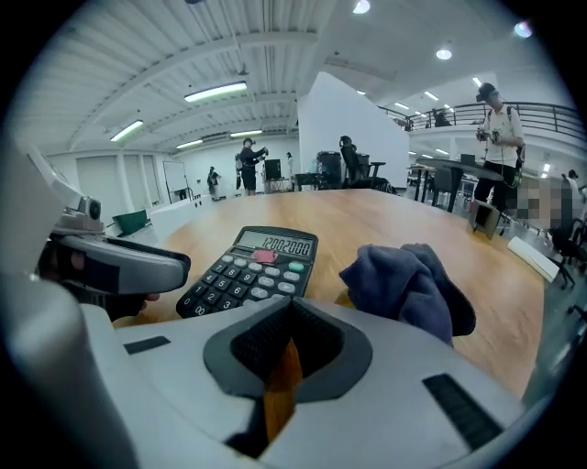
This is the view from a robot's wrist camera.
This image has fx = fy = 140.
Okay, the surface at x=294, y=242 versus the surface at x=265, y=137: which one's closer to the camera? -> The surface at x=294, y=242 is in front.
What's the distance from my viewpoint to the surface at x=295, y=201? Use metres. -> Close to 0.58 m.
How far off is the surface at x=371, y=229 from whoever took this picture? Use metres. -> Its depth is about 0.29 m.
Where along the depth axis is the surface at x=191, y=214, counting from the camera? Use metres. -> Close to 2.34 m.
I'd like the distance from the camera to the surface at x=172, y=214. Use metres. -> The camera is 1.99 m from the surface at x=172, y=214.
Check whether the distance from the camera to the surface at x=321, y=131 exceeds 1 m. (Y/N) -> Y
